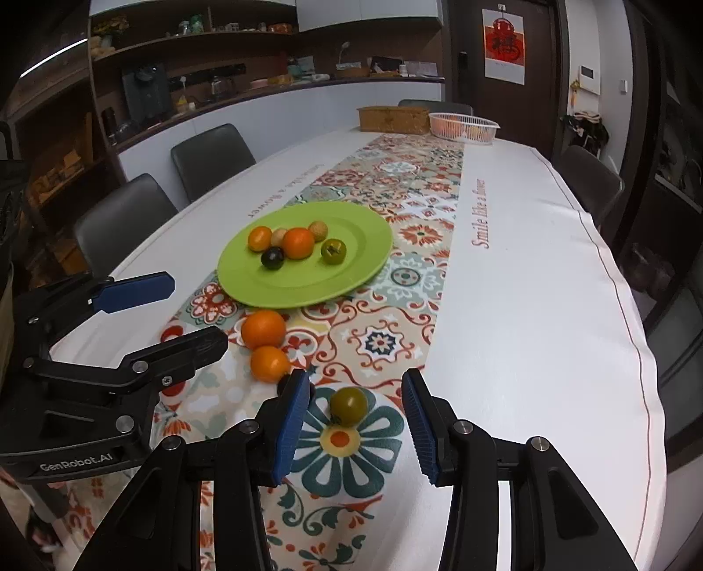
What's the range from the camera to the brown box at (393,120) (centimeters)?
81.0 cm.
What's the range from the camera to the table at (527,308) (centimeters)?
24.5 cm.
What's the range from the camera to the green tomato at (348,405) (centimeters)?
17.3 cm.
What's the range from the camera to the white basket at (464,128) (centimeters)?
70.0 cm.
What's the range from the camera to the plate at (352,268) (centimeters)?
28.6 cm.
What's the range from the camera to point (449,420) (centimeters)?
7.6 cm.
